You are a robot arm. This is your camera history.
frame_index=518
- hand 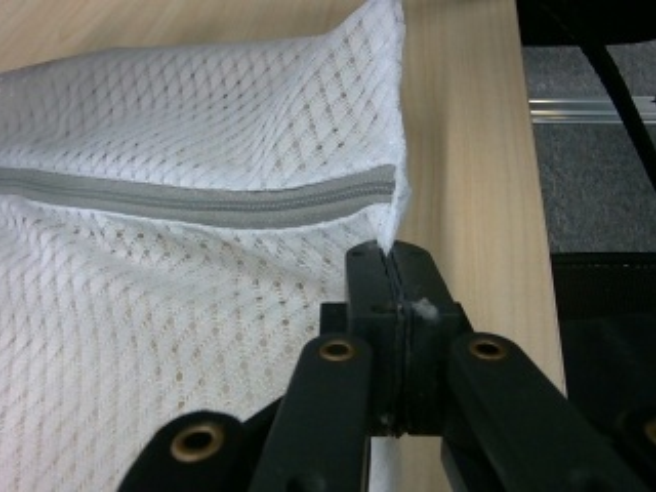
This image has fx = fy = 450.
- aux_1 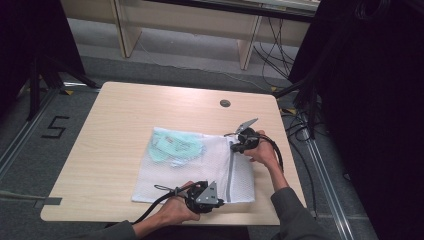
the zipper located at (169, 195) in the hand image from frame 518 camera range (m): 0.164
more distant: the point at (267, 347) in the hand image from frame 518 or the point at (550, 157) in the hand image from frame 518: point at (550, 157) in the hand image from frame 518
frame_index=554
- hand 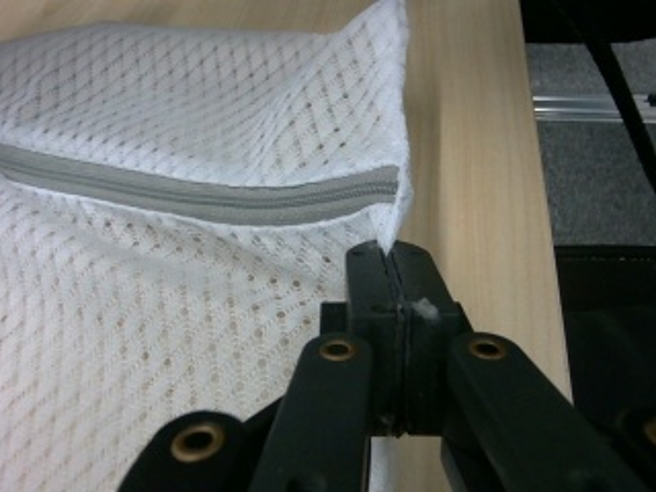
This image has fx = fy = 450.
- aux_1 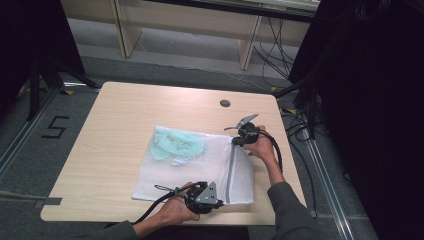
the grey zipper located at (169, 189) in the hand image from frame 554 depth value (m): 0.163
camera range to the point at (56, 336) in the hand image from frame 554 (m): 0.137
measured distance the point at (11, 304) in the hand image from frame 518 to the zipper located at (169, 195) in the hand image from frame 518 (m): 0.063
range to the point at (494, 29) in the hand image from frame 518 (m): 0.217
